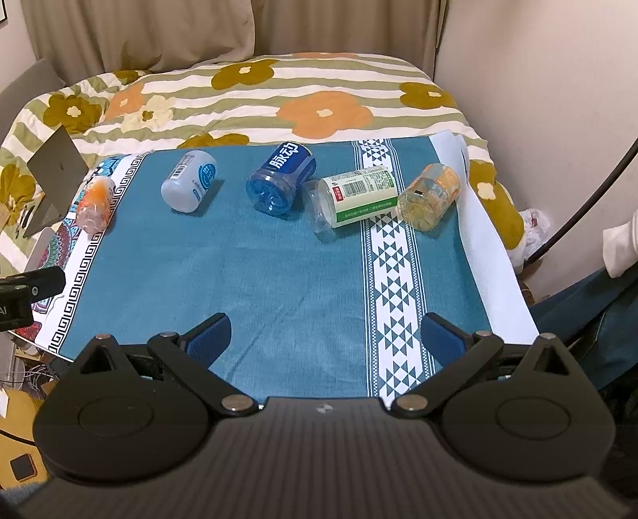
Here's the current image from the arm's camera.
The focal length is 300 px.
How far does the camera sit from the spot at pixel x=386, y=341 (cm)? 28.9
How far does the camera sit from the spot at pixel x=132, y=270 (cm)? 33.6
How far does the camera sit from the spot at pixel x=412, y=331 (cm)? 29.4
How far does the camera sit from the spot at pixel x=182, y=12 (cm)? 94.3
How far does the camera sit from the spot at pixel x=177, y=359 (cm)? 7.2
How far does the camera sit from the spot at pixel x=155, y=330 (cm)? 29.3
